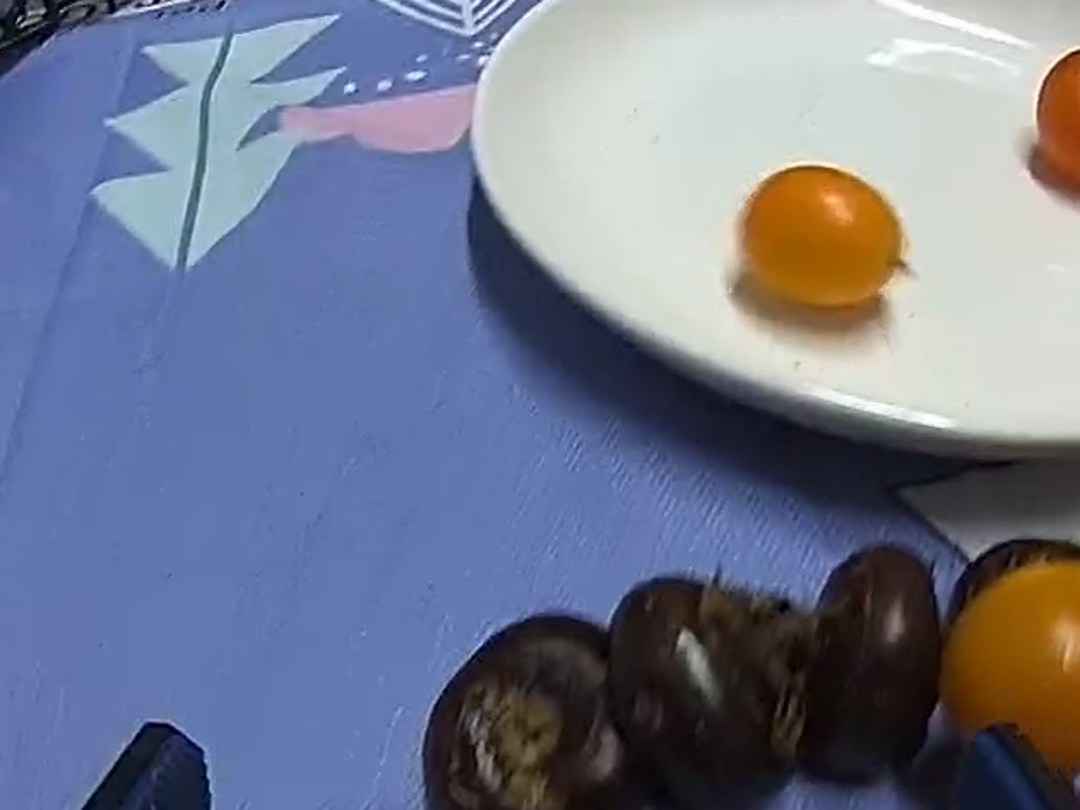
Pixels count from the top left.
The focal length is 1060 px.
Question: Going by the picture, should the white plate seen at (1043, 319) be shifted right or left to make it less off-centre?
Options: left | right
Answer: left

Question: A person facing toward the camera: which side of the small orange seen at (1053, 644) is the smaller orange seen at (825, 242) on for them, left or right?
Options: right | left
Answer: right

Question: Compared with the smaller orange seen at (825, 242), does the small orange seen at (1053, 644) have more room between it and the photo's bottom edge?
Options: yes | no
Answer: no

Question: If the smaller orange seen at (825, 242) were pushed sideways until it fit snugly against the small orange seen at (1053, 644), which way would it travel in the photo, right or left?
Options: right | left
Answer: right

